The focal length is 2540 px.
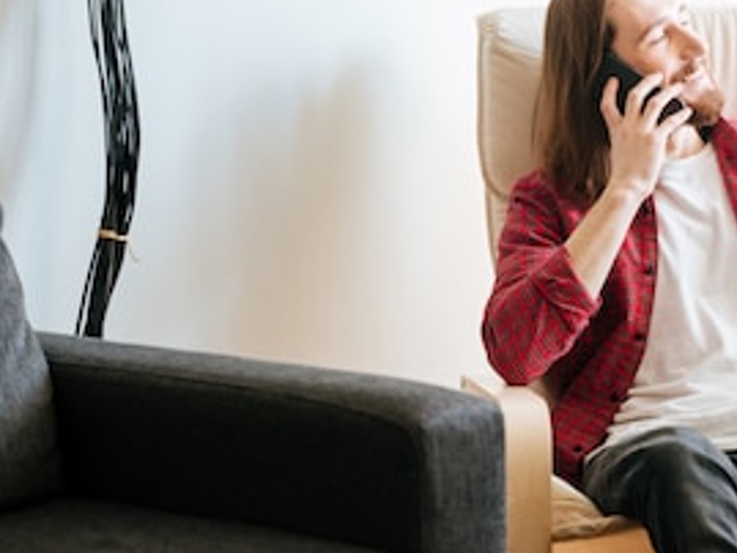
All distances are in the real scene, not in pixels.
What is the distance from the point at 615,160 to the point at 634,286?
0.16 meters

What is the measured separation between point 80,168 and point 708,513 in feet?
3.38

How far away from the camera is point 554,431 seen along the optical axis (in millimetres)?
3217

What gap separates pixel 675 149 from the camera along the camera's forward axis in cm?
336

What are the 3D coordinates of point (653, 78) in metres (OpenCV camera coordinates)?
(0.37, -0.26, 3.30)

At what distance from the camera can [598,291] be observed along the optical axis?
3110mm

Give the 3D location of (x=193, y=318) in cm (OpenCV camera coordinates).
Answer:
(-25, 6, 358)

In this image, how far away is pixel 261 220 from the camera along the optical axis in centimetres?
367

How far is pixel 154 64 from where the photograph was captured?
348cm

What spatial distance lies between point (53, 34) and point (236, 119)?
1.21 feet

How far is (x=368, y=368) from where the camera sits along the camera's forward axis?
389 cm

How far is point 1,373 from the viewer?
113 inches

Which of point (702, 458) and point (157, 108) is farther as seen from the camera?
point (157, 108)

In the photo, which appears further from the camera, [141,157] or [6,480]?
[141,157]

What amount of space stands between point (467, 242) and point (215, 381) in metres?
1.23

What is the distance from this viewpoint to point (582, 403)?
3.24 metres

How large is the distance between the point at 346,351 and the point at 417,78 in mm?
435

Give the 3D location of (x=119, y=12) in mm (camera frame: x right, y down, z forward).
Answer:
(-324, -344, 3316)

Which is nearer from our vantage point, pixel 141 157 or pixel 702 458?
pixel 702 458

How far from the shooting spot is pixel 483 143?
3.49 meters

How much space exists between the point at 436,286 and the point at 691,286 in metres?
0.78
